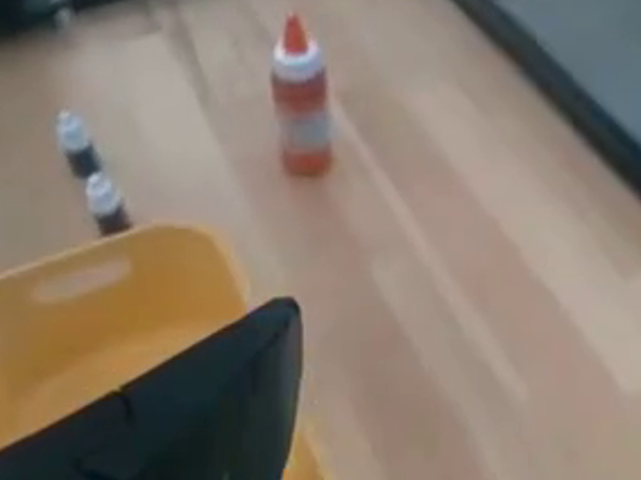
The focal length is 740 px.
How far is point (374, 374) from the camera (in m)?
0.42
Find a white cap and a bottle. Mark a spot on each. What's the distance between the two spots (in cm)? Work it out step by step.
White cap: at (103, 198), depth: about 46.0 cm
Bottle: at (300, 73), depth: about 45.0 cm
Offset in the image plane: about 14.6 cm
Depth offset = 46.0 - 45.0 = 1.0 cm
Distance = sqrt(offset in the image plane^2 + depth offset^2) = sqrt(14.6^2 + 1.0^2) = 14.6 cm
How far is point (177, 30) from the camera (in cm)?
61.4
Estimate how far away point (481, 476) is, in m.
0.38
